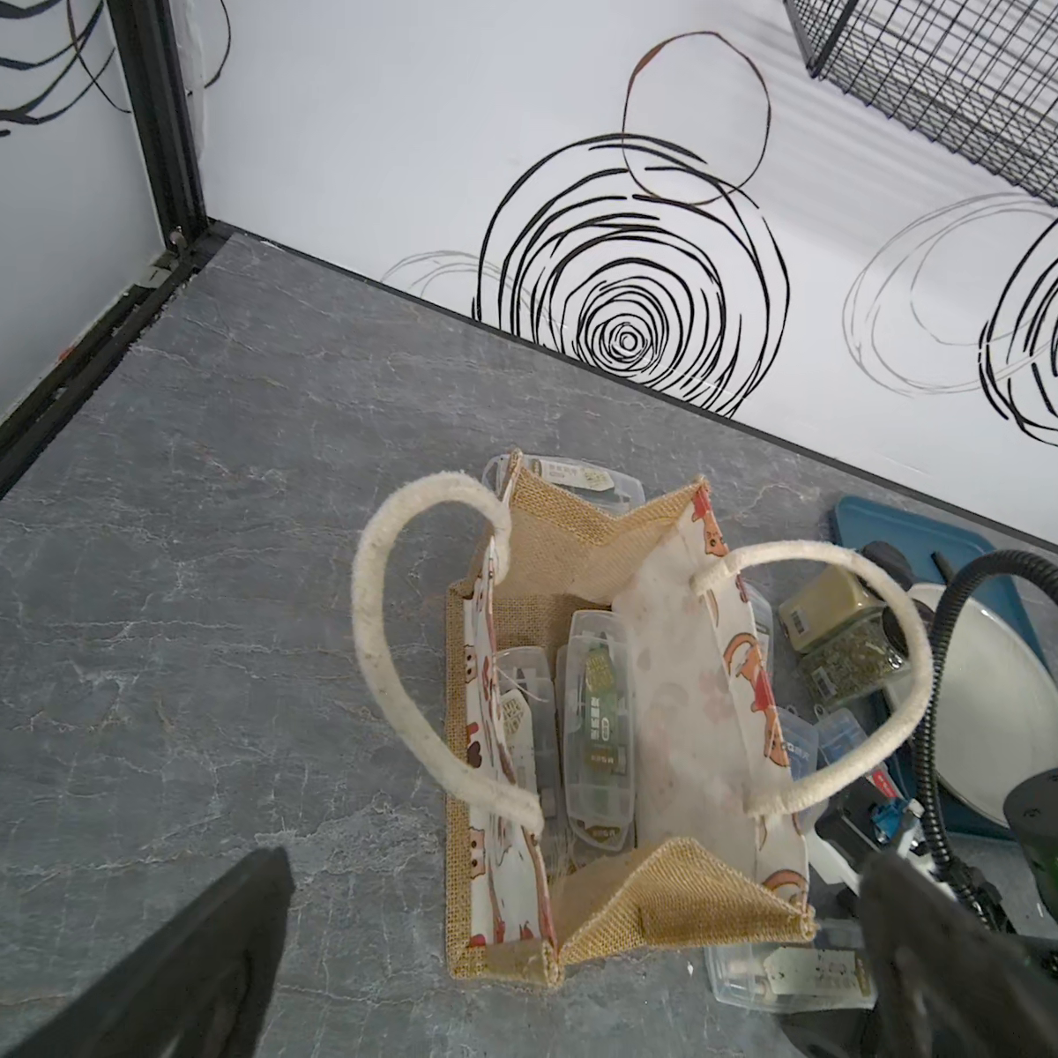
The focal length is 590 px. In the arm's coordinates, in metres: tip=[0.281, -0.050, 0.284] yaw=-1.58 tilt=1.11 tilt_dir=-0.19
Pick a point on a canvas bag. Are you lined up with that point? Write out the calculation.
Canvas bag: at (712, 879)
Where the gripper would land, going straight down: (395, 945)
Offset right in the picture ≈ 0.111 m
Offset up in the picture ≈ 0.018 m
Picture right, in the arm's axes = (cos(yaw), sin(yaw)) = (cos(-1.58), sin(-1.58)) = (-0.009, -1.000)
Picture up, in the arm's axes = (-sin(yaw), cos(yaw)) = (1.000, -0.009)
Move = offset right * picture right + offset up * picture up = 0.111 * (-0.009, -1.000) + 0.018 * (1.000, -0.009) = (0.017, -0.111) m
New position = tip + move = (0.281, -0.050) + (0.017, -0.111) = (0.298, -0.161) m
Distance to move = sqrt(0.017^2 + (-0.111)^2) = 0.112 m
Lined up (within 0.02 m)? 0.112 >= 0.02, so no
